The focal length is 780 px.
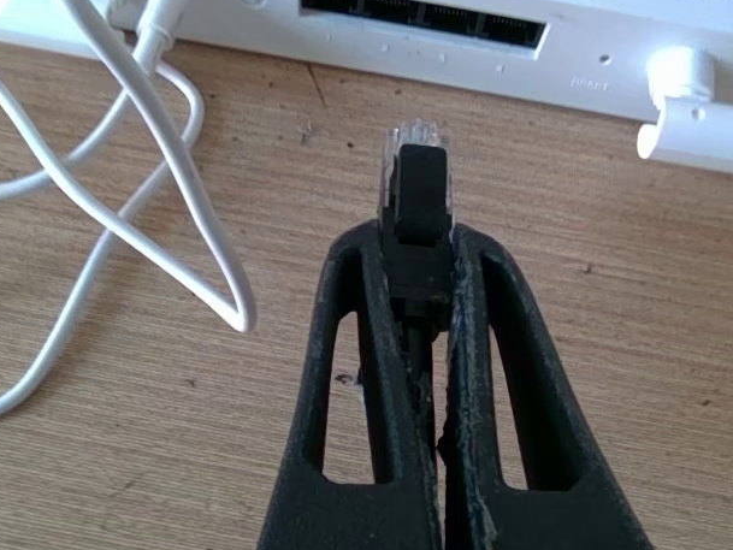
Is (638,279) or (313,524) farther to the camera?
(638,279)

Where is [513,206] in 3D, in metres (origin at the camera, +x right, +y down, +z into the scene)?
(0.035, -0.016, 0.189)

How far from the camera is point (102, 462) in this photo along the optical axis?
15.7 cm

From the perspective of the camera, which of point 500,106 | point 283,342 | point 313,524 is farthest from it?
point 500,106

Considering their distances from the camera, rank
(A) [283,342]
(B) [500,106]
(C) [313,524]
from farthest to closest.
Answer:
1. (B) [500,106]
2. (A) [283,342]
3. (C) [313,524]

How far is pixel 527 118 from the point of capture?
20.0 centimetres

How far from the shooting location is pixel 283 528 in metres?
0.076

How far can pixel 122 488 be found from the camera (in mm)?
155

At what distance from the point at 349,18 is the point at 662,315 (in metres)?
0.100

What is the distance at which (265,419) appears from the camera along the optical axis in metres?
0.162

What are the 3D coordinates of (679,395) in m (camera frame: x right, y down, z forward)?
(0.068, 0.026, 0.172)

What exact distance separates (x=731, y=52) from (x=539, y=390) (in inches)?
4.54

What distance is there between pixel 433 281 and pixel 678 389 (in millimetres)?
84

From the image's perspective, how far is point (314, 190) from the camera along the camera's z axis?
0.185 m

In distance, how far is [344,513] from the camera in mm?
78

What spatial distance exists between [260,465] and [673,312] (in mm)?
99

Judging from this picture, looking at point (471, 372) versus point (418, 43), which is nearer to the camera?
point (471, 372)

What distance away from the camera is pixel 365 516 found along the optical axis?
0.257 ft

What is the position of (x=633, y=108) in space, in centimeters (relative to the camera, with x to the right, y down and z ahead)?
(6.6, -4.1, 19.6)

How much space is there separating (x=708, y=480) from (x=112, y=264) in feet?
0.446

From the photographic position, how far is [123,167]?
0.184 metres

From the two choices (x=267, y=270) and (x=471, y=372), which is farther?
(x=267, y=270)
